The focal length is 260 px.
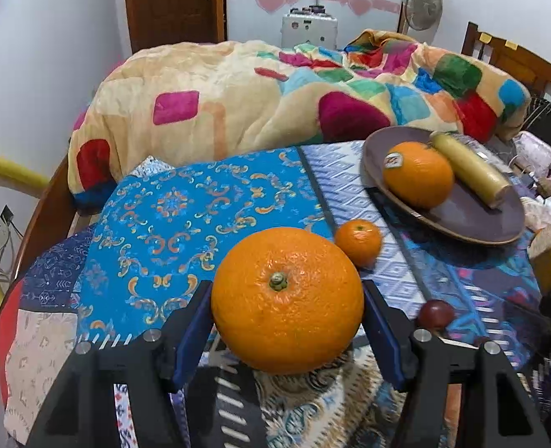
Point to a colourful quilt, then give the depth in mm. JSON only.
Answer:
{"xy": [287, 96], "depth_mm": 419}

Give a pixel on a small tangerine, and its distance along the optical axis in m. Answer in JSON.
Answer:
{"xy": [358, 242], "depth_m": 0.157}

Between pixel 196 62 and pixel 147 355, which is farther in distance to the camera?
pixel 196 62

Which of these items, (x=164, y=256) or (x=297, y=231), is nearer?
(x=297, y=231)

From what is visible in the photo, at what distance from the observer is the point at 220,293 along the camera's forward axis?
9.6 cm

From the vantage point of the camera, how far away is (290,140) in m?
0.413

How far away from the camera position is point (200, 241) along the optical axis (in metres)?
0.190

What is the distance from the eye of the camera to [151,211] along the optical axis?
0.211 meters

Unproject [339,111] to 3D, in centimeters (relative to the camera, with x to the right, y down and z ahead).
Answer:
(10.7, -19.0, 39.4)

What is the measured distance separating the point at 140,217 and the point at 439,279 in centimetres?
25.0

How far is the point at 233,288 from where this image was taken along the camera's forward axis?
0.305ft

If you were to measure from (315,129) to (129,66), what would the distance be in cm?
49.8

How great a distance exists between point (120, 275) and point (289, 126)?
13.47 inches

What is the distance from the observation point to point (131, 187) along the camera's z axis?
0.235m

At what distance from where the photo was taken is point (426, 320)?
5.03 inches

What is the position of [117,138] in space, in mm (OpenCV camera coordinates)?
(-330, -174, 436)

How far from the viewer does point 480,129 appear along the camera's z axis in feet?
1.538

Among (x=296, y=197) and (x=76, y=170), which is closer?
(x=296, y=197)

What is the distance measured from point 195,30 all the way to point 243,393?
2.652m
